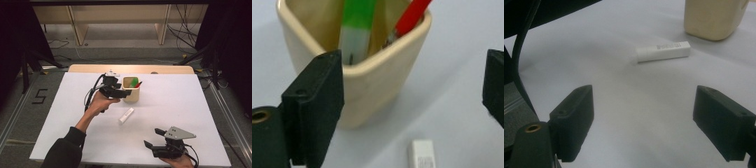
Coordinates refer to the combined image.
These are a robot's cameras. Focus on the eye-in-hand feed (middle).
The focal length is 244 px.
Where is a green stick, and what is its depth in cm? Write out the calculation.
Pixel: (356, 16)
Opposite edges: (342, 19), (372, 24)
Size in the image = √((372 − 342)² + (24 − 19)²) = 30 px
Actual size ≈ 2.4 cm
Distance from the camera = focal length × actual size / size in the image = 244 × 2.4 / 30 = 19.5 cm
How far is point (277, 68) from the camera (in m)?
0.247
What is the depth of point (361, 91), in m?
0.151
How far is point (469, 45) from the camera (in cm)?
30.8
